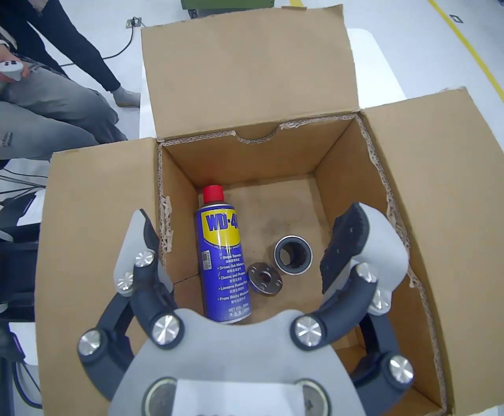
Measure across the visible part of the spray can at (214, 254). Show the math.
Real span: about 6.1 cm
Edges: (198, 256), (242, 251)
Apparent span = sqrt((242 - 198)^2 + (256 - 251)^2) = 44 px
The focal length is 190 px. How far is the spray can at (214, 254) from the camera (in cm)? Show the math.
Distance from the camera = focal length * real span / apparent span = 190 * 6.1 / 44 = 26.3 cm
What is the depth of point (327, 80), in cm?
20.0
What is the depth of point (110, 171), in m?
0.19
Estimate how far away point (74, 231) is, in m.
0.17
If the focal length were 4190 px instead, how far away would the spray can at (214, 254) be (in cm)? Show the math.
Distance from the camera = focal length * real span / apparent span = 4190 * 6.1 / 44 = 580.9 cm
